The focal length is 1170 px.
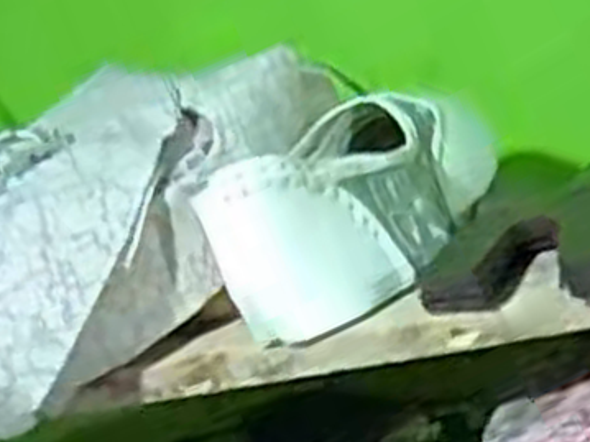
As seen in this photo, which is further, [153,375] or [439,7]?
[439,7]

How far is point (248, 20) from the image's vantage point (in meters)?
1.042

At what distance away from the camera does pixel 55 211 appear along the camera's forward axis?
0.527 meters

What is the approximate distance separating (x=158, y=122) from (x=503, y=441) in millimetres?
235

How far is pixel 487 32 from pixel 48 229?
1.876ft

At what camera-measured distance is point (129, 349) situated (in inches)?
21.57

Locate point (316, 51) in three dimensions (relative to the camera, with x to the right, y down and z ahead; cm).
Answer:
(1.9, -15.0, 104.7)

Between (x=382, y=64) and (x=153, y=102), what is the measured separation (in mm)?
447

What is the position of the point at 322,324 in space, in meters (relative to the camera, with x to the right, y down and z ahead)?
(0.012, 0.044, 0.500)

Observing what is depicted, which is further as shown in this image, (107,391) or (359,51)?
(359,51)

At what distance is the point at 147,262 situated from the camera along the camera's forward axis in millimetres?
549

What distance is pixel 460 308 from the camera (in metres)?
0.471

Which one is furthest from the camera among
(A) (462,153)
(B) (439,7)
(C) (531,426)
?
(B) (439,7)

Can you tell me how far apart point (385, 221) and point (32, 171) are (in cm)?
16.7

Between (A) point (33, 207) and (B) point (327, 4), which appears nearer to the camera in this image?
(A) point (33, 207)

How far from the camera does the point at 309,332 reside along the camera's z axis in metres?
0.499

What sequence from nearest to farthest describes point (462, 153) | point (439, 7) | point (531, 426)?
point (531, 426), point (462, 153), point (439, 7)

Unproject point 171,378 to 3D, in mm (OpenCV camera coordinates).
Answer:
(-56, 72, 535)

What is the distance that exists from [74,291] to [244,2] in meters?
0.578

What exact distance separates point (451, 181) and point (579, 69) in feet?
1.311

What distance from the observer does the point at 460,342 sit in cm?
47.6

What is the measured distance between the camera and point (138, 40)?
3.418ft

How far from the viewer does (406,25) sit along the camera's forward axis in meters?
1.020
